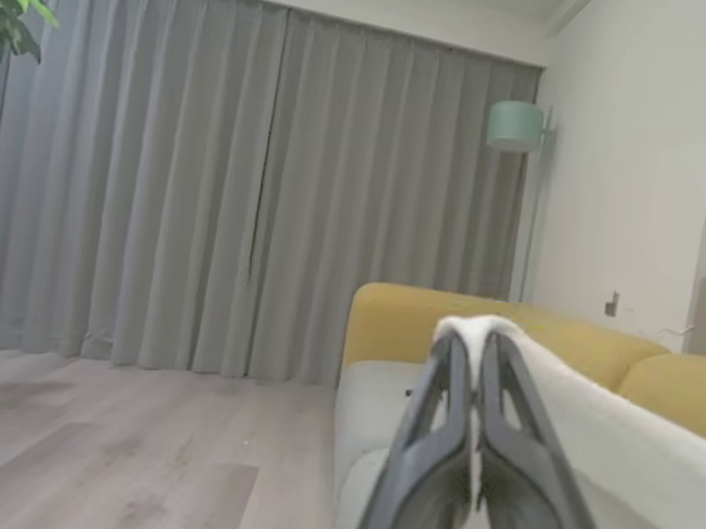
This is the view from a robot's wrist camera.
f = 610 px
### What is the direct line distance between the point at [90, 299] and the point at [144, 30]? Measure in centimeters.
146.1 cm

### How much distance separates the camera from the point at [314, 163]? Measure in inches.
140.1 in

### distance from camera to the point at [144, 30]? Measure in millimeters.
3551 mm

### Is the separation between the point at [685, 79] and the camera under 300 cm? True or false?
true

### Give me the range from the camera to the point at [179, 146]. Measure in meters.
3.537 m

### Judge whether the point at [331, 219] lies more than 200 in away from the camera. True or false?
false

